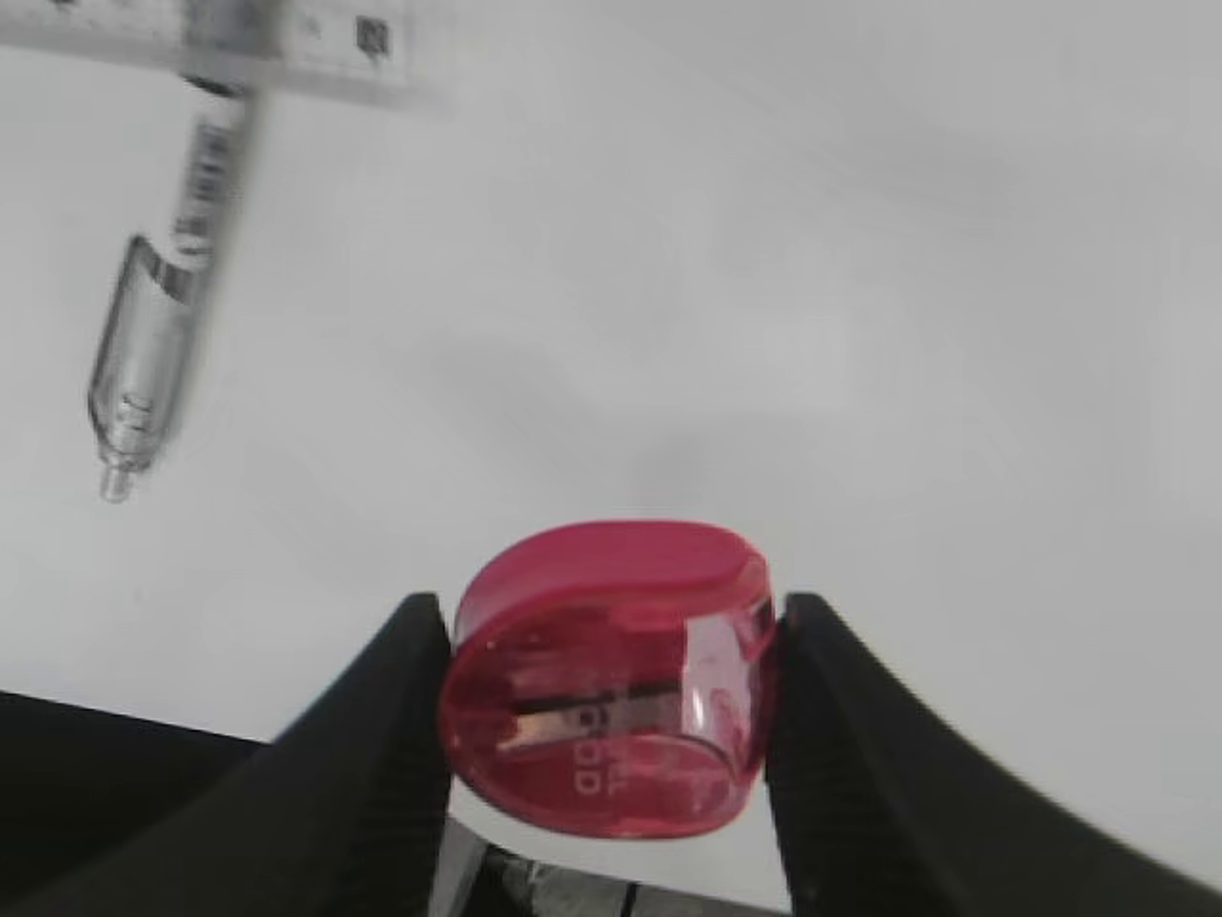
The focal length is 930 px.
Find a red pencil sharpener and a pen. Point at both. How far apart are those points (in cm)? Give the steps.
Red pencil sharpener: at (611, 698), depth ≈ 10.8 cm
Pen: at (168, 308), depth ≈ 18.0 cm
Difference across the image ≈ 10.0 cm
Depth difference = 18.0 - 10.8 = 7.2 cm
Straight-line distance = √(difference across the image² + depth difference²) = √(10.0² + 7.2²) = 12.3 cm
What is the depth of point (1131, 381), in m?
0.185
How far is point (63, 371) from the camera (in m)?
0.197
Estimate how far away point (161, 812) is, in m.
0.262
